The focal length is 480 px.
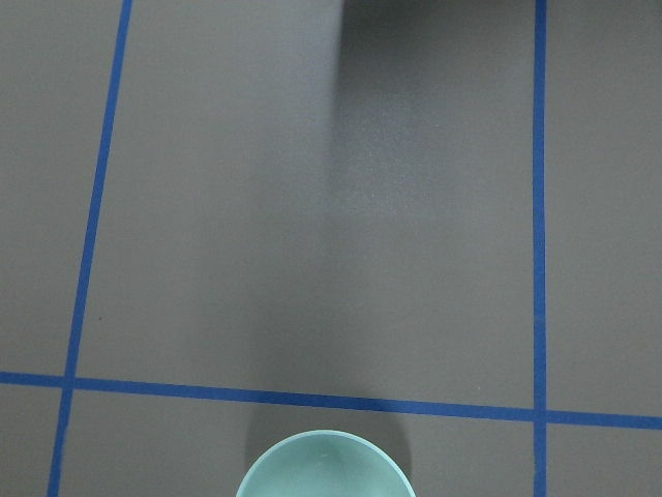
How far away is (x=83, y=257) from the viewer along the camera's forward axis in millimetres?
438

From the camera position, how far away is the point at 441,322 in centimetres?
40.7

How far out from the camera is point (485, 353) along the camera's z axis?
400mm

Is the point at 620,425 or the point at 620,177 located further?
the point at 620,177

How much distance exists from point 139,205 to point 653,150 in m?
0.463

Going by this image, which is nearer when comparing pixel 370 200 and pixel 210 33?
pixel 370 200

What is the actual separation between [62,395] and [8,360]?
6.0 cm

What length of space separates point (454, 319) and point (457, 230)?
0.253 feet

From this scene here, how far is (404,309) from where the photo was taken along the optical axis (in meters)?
0.410

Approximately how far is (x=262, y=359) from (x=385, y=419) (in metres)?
0.116

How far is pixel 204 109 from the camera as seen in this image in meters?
0.452

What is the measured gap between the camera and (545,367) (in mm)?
395

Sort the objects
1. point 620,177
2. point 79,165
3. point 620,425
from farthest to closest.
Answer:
point 79,165 > point 620,177 > point 620,425

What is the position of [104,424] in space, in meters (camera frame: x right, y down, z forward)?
(-0.196, 0.153, 0.413)

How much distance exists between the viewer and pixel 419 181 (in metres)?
0.427

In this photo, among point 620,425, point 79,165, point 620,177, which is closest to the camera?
point 620,425

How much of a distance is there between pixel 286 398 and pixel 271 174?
19.8 cm

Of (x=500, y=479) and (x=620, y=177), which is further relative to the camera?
(x=620, y=177)

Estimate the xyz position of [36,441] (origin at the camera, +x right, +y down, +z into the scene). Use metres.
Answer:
(-0.257, 0.170, 0.414)

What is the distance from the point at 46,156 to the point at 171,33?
6.66 inches

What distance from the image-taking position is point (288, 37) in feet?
1.500

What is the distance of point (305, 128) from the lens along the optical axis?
44.2cm

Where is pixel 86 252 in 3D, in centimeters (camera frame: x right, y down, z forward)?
(-22.5, 0.5, 43.8)
